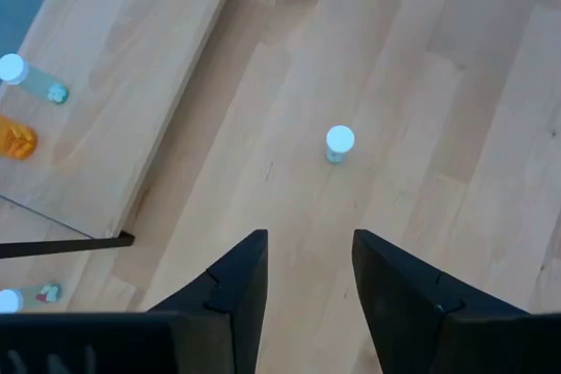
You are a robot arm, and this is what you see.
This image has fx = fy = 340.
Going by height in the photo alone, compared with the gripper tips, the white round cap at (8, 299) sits lower.
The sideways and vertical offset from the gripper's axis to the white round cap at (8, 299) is 27 centimetres left and 15 centimetres down.
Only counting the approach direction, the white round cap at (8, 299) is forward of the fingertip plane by 17 centimetres.
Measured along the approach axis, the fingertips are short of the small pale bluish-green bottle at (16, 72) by 23 centimetres.
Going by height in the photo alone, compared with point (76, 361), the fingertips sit higher.
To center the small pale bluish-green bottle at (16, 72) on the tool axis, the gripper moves 25 centimetres left and 5 centimetres up.
